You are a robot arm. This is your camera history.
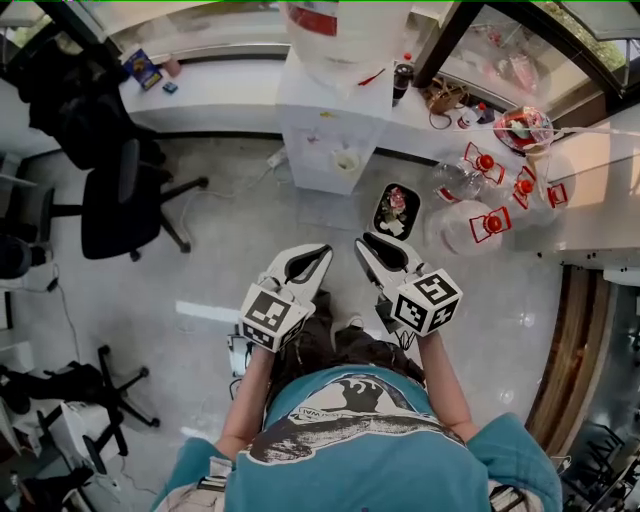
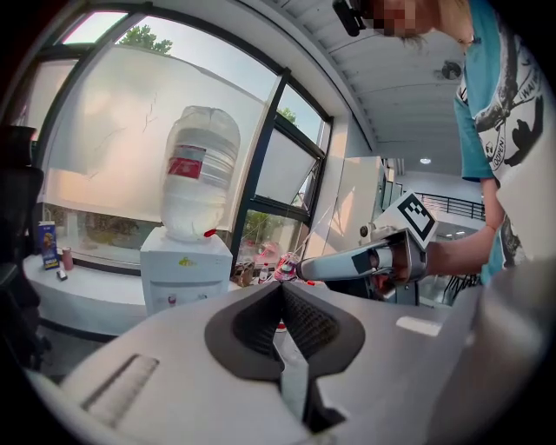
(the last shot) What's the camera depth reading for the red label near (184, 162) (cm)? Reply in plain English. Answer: That's 32.8 cm.
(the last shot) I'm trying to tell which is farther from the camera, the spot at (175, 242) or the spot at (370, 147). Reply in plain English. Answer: That would be the spot at (370, 147).
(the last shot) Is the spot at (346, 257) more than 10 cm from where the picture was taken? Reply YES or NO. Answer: YES
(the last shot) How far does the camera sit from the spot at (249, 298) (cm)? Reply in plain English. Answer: The camera is 7.6 cm from the spot at (249, 298).
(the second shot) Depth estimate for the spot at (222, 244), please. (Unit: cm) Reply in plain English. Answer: Depth: 51.5 cm.
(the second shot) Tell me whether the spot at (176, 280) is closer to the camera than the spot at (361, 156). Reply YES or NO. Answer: YES
